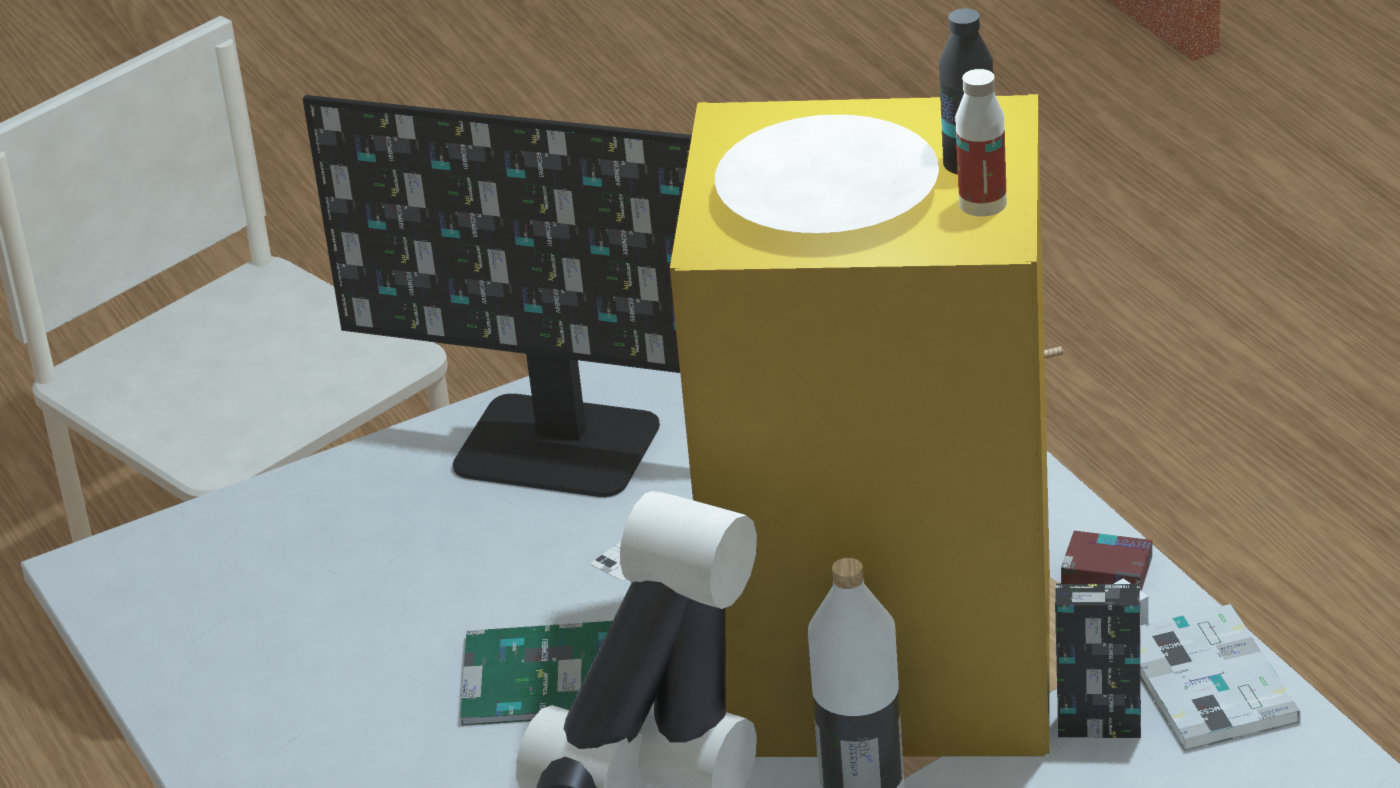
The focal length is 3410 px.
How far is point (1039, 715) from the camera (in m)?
3.566
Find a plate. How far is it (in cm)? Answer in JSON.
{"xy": [826, 173], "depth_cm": 339.7}
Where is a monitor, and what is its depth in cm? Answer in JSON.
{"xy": [510, 266], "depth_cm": 397.8}
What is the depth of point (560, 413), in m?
4.097
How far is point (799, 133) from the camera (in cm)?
343.9
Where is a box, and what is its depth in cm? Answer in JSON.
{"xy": [1106, 559], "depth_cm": 382.2}
